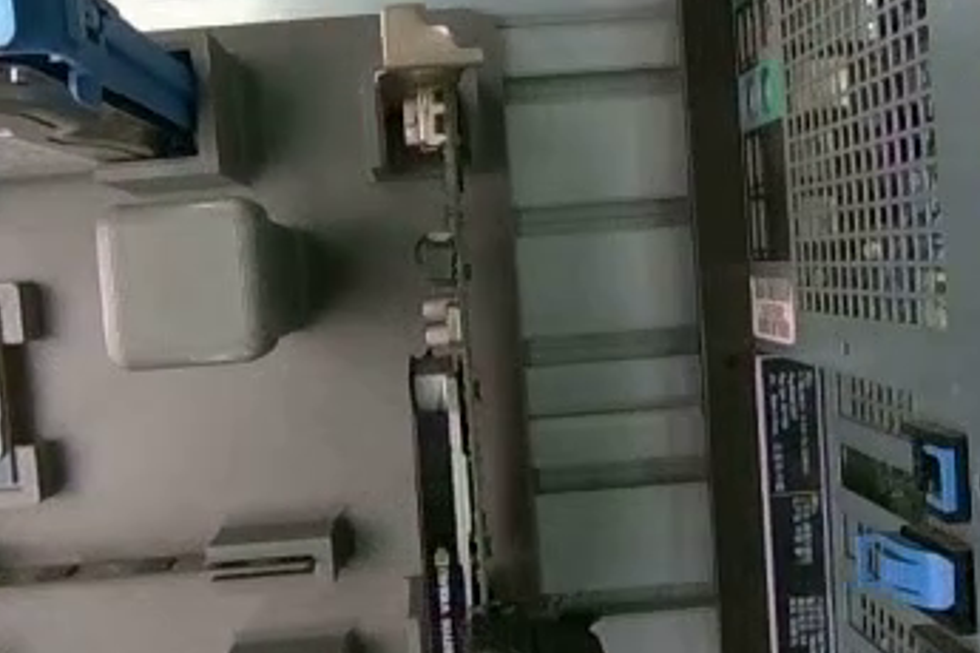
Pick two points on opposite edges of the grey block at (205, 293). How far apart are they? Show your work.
Actual size ≈ 2.9 cm
Edges: (197, 199), (211, 363)
Size in pixels = √((211 - 197)² + (363 - 199)²) = 165 px
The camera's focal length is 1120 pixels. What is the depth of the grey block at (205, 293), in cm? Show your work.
Distance from the camera = focal length · actual size / size in pixels = 1120 · 2.9 / 165 = 19.7 cm
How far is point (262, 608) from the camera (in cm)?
33.7
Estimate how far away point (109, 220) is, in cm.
19.4
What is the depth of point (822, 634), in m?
0.328
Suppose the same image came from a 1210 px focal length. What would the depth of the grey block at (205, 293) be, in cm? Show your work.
Distance from the camera = focal length · actual size / size in pixels = 1210 · 2.9 / 165 = 21.3 cm
